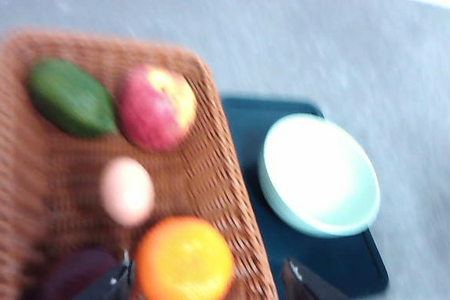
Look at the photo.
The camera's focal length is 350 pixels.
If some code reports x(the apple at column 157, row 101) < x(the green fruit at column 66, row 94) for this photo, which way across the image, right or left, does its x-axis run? left
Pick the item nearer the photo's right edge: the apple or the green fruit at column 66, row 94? the apple
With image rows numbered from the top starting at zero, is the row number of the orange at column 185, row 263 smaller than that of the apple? no
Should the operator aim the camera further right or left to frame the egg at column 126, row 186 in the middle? left
